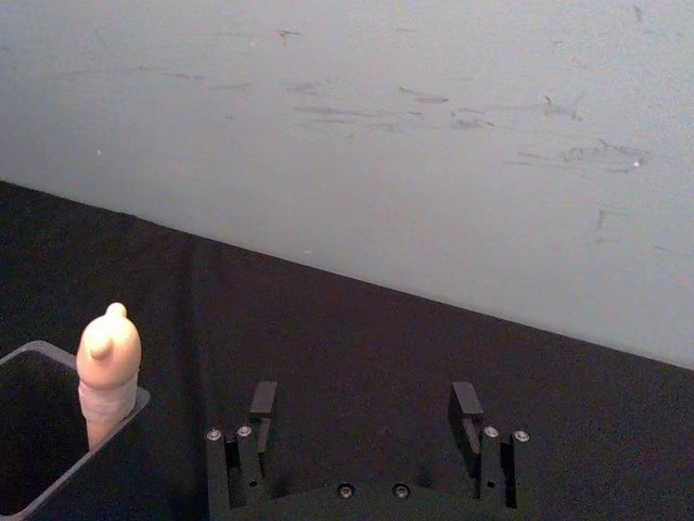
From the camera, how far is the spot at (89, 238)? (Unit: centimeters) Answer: That's 49.0 cm.
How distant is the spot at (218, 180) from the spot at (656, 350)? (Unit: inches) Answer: Roughly 17.4 in.
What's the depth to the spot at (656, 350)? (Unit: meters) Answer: Maybe 0.351 m.
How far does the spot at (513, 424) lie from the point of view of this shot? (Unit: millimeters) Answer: Depth: 301 mm.
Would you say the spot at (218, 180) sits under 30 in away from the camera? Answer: Yes.
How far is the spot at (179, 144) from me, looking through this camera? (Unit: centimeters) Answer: I'd estimate 46.0 cm.
